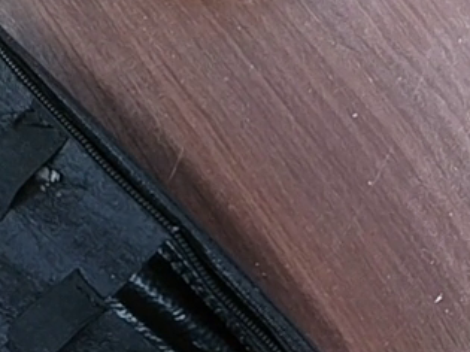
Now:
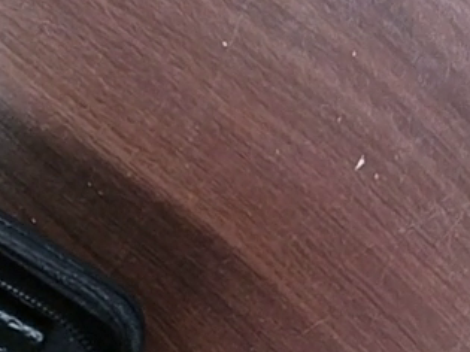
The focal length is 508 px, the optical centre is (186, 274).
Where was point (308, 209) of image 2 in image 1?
[399, 325]
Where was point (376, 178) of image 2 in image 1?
[446, 312]
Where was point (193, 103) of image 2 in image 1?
[340, 223]
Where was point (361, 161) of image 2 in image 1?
[439, 298]
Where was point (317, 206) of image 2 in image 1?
[405, 324]
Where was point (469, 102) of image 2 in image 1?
out of view
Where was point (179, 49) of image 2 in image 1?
[339, 178]
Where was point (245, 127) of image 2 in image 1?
[371, 252]
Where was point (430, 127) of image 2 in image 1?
out of view
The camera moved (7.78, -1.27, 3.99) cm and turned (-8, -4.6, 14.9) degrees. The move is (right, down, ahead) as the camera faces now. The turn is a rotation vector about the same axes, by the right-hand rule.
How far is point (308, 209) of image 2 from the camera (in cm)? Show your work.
Match in image 1: (399, 325)
Lens distortion: too large to triangulate
Depth by eye ≈ 18.8 cm
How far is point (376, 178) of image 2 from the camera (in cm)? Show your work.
Match in image 1: (446, 312)
Lens distortion: too large to triangulate
Depth by eye ≈ 19.2 cm
